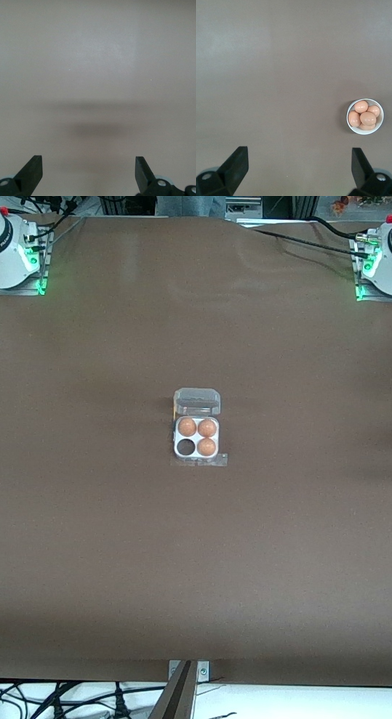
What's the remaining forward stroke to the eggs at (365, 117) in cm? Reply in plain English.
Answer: About 37.5 cm.
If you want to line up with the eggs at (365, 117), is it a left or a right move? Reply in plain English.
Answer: Right, judging by the image.
